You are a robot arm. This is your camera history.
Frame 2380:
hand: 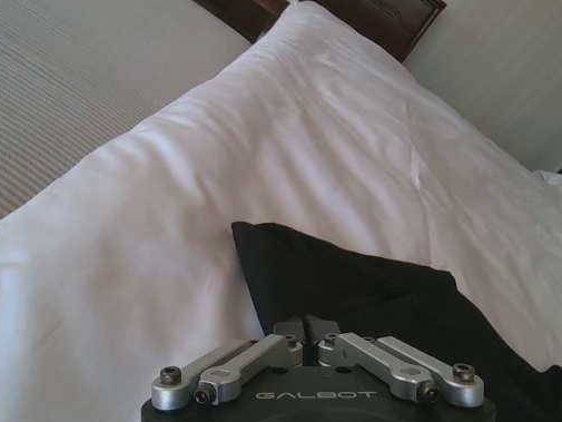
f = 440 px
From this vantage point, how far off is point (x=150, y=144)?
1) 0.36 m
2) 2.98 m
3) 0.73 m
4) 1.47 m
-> 1)
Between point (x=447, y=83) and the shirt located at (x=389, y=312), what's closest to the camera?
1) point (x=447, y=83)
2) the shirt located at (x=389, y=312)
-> 2)
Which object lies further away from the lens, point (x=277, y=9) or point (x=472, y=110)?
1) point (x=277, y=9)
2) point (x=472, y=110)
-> 2)
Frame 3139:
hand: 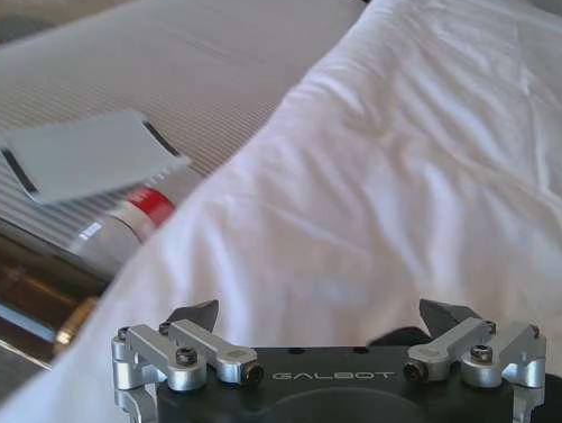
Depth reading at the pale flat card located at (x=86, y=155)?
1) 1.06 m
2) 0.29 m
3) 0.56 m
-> 3)
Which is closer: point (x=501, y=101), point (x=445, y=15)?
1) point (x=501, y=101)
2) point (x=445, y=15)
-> 1)
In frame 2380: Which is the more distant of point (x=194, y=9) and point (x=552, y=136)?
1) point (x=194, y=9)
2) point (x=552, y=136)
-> 2)
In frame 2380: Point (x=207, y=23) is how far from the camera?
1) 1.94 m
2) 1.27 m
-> 2)
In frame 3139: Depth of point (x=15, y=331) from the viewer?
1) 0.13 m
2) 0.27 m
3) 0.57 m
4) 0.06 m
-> 2)
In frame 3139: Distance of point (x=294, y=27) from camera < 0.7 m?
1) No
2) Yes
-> 1)
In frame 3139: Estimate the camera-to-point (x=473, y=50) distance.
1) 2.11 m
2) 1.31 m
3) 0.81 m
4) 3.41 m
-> 3)
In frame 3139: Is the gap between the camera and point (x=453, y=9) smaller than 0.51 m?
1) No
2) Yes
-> 1)
